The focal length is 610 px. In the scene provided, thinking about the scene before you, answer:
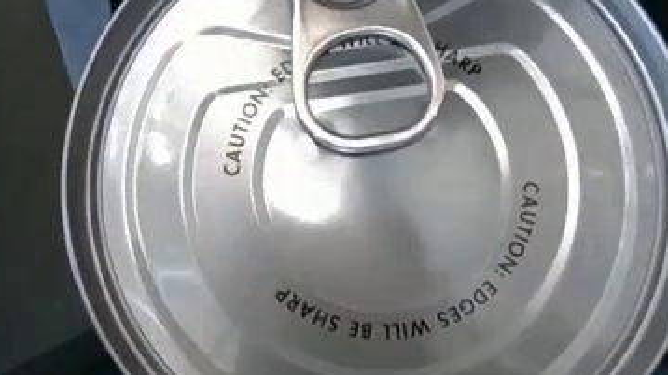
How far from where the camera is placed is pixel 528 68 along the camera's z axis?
0.276 feet

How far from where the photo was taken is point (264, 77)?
0.085m

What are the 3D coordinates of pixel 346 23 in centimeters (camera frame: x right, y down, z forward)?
(0.2, -2.2, 8.4)

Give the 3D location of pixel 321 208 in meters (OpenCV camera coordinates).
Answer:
(-0.002, 0.003, 0.084)

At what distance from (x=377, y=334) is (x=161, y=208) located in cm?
3.4

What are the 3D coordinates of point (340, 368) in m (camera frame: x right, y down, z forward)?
(0.001, 0.024, 0.078)

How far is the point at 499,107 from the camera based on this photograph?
3.34 inches

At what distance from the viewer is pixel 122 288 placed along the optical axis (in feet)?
0.255

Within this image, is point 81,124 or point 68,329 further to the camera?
point 68,329

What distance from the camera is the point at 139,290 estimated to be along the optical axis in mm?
78

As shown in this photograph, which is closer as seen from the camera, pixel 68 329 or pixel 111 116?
pixel 111 116

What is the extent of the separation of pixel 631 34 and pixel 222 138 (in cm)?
5.5

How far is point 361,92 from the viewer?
0.281ft

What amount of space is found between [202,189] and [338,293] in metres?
0.023

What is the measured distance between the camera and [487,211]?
8.3 centimetres

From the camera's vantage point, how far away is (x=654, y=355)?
0.073 m

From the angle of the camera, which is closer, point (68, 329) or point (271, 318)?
point (271, 318)

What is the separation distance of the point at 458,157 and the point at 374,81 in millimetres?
16

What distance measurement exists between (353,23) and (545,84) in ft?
0.090

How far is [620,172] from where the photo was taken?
3.13 inches
